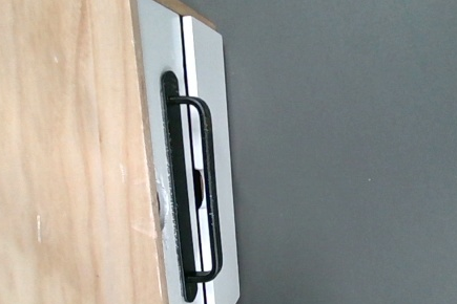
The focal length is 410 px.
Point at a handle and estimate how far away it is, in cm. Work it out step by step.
Location: (194, 277)
Opposite edges: (186, 95), (200, 282)
Apparent size = sqrt((200 - 186)^2 + (282 - 95)^2) = 188 px
Real size ≈ 16.6 cm
Depth = focal length * real size / apparent size = 410 * 16.6 / 188 = 36.2 cm
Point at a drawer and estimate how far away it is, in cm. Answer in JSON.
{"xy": [65, 228], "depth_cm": 32.5}
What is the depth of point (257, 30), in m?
0.470
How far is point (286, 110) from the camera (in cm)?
48.6
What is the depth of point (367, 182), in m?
0.493
